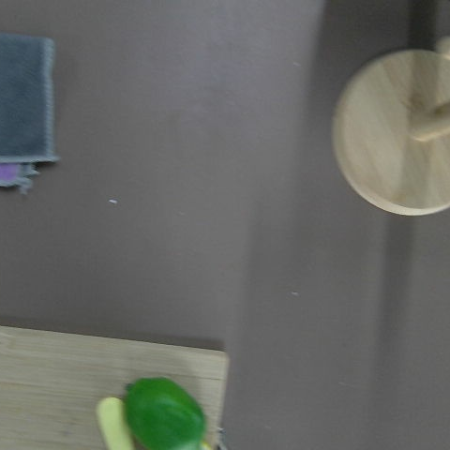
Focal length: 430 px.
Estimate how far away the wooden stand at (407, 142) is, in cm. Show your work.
Real size: about 14.4 cm
Edge pixels: (407, 51), (407, 214)
Size in pixels = 214 - 51 = 163 px
Depth = focal length * real size / size in pixels = 430 * 14.4 / 163 = 38.0 cm
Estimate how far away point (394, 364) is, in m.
0.388
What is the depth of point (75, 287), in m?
0.372
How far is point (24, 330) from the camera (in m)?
0.358
